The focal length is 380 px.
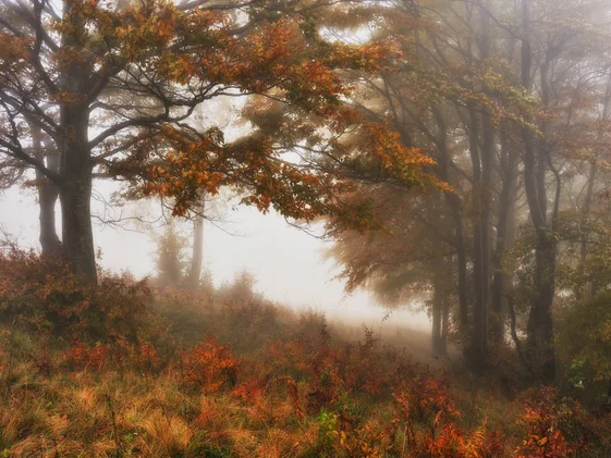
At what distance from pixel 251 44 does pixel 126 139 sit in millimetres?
5047

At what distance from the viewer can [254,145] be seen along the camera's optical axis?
738cm

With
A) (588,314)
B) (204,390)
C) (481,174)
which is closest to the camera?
(204,390)

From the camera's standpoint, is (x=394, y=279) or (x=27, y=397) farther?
(x=394, y=279)

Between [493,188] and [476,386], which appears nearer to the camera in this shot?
[476,386]

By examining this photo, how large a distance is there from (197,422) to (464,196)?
408 inches

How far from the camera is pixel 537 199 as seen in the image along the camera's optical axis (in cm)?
1207

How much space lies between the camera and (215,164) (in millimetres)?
6760

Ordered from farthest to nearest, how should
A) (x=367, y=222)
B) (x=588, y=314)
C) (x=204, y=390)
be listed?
(x=588, y=314) → (x=367, y=222) → (x=204, y=390)

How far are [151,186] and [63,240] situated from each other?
4491 mm

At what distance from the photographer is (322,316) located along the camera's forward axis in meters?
14.1

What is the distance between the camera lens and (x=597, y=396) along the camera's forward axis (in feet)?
31.6

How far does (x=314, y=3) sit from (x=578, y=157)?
26.0 feet

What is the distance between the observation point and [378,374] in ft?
28.3

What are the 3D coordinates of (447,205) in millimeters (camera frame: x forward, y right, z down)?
(13586, 5005, -848)

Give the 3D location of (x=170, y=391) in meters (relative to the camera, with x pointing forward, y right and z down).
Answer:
(5.39, -1.89, 2.27)

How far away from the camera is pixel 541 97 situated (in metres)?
13.5

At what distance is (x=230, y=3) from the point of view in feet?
27.7

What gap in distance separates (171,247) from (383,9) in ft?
46.6

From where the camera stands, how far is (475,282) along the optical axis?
11852 mm

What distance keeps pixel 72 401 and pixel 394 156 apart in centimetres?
642

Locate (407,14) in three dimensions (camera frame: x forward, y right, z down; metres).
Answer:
(10.35, 2.76, -5.78)

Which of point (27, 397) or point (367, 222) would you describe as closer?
point (27, 397)
